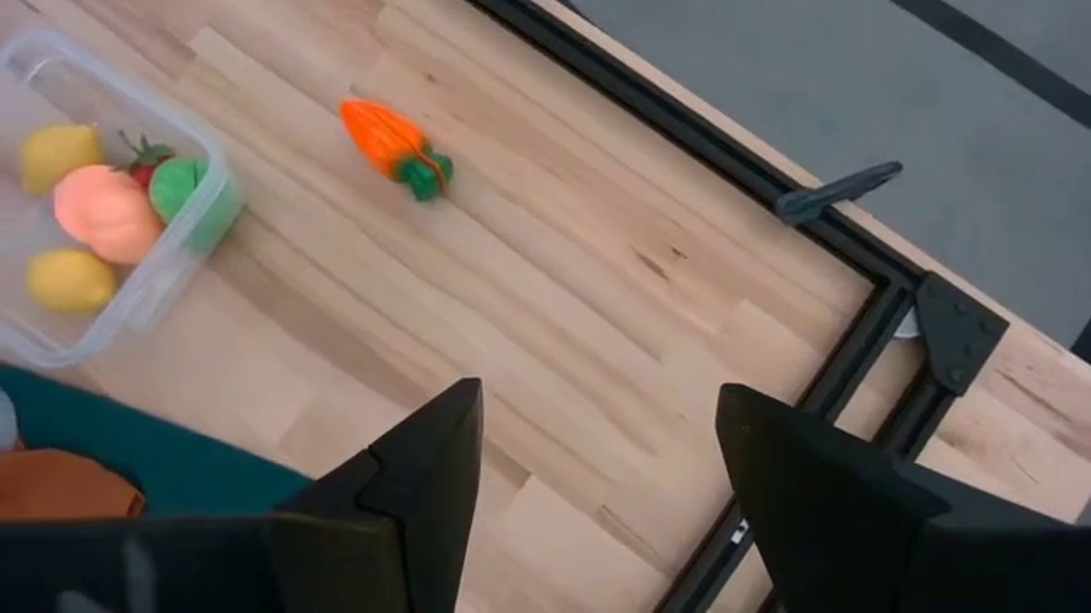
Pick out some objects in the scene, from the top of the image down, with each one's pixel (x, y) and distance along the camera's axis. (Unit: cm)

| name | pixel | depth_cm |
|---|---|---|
| clear plastic container | [45, 77] | 41.9 |
| orange toy carrot | [394, 145] | 37.1 |
| yellow toy lemon | [48, 154] | 36.7 |
| red toy strawberry | [149, 157] | 37.7 |
| green toy fruit | [171, 184] | 35.5 |
| black clamp handle | [800, 206] | 36.7 |
| toy peach | [104, 208] | 36.1 |
| yellow toy lemon | [62, 280] | 35.5 |
| brown object | [600, 283] | 39.1 |
| black metal frame | [958, 332] | 35.6 |
| dark green cloth | [178, 470] | 37.5 |
| brown object | [34, 484] | 36.8 |

